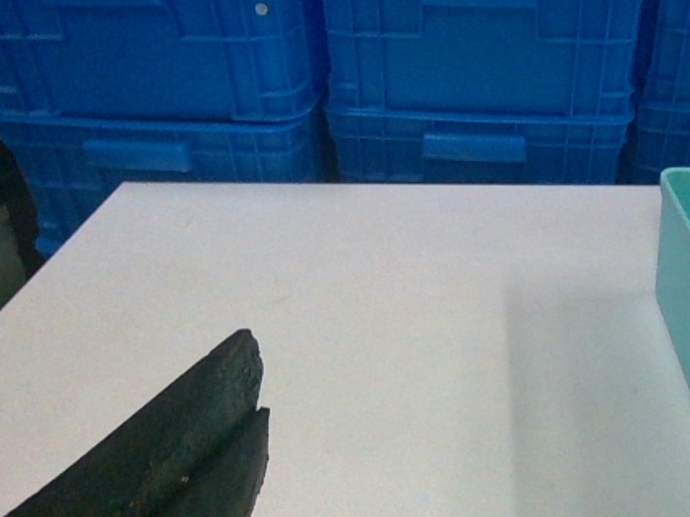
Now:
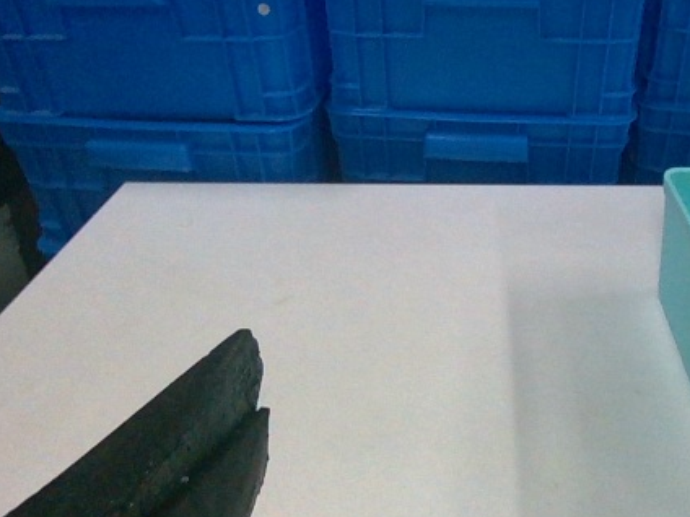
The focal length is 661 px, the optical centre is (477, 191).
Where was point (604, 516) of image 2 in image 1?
[601, 515]
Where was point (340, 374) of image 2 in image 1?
[338, 374]
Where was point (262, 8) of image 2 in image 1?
[260, 8]
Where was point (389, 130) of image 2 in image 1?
[387, 130]
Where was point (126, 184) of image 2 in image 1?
[124, 184]
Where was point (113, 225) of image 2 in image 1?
[110, 225]
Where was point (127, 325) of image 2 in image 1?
[125, 326]
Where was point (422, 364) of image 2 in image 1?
[419, 364]
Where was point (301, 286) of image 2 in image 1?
[299, 287]
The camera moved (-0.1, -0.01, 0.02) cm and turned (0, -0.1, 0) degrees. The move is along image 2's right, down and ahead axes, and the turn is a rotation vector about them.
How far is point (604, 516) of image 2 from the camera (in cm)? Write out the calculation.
In image 1: (601, 515)
Lens distortion: small
Corrected for the turn = (601, 515) rotated by (0, 0.1, 0) degrees = (602, 515)
Disparity in x = 602 - 604 = -2 px, too small to triangulate
Depth by eye ≈ 33.9 cm
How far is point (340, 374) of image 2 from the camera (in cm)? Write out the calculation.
In image 1: (338, 374)
Lens distortion: small
Corrected for the turn = (338, 374) rotated by (0, 0.1, 0) degrees = (339, 374)
Disparity in x = 339 - 340 = -1 px, too small to triangulate
Depth by eye ≈ 42.5 cm
